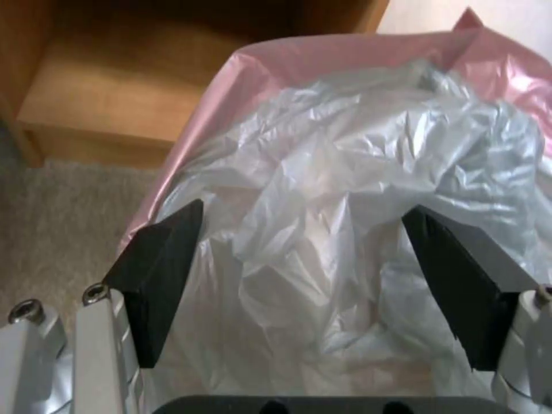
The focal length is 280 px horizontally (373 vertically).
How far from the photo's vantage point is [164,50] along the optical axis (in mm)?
426

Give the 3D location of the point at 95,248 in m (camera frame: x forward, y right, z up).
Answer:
(0.362, -0.231, -0.041)

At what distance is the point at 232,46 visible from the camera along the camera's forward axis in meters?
0.470

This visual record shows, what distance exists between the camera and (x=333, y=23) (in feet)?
1.235

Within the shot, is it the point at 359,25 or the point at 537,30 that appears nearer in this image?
the point at 359,25

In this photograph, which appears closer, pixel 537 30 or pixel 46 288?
pixel 46 288

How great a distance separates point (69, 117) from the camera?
0.349 metres

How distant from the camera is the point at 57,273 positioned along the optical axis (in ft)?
1.116

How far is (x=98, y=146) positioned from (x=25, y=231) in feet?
0.374

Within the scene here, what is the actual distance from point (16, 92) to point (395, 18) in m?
0.678

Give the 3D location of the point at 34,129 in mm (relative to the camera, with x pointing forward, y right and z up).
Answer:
(340, -291, 69)

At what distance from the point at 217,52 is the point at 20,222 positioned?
1.043 ft

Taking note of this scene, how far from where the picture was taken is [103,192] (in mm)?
389

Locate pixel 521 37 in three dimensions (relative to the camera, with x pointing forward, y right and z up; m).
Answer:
(0.681, 0.596, 0.305)

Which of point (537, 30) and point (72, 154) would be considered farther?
point (537, 30)

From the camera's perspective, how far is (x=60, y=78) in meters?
0.362

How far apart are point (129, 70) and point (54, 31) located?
0.102 m

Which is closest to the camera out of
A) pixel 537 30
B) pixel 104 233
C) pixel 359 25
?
pixel 359 25

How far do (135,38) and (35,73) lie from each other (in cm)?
13.0

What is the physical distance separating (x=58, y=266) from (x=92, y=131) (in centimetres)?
13.1

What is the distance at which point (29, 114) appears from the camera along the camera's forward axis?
336 mm

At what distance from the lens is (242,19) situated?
50.1cm

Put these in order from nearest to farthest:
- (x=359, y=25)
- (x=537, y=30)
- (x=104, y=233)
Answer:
(x=359, y=25) < (x=104, y=233) < (x=537, y=30)
